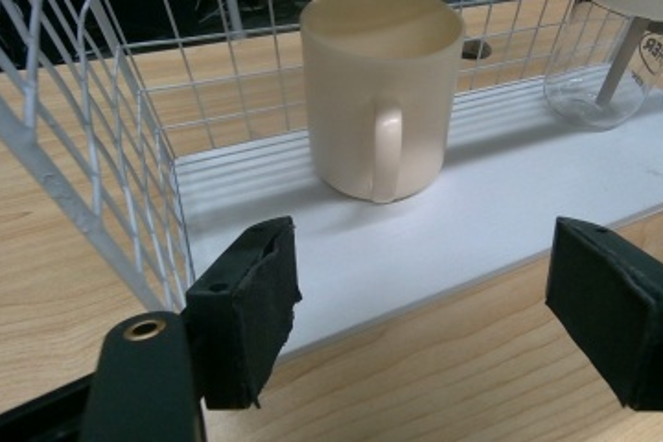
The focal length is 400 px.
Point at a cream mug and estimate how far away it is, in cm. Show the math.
Location: (382, 46)
Edge pixels: (306, 101), (452, 101)
Span in the image = 452 - 306 = 146 px
True span: about 7.4 cm
Depth = focal length * true span / span in the image = 400 * 7.4 / 146 = 20.3 cm
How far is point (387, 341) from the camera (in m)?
0.20
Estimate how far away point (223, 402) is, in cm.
7.1
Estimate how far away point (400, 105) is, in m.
0.18
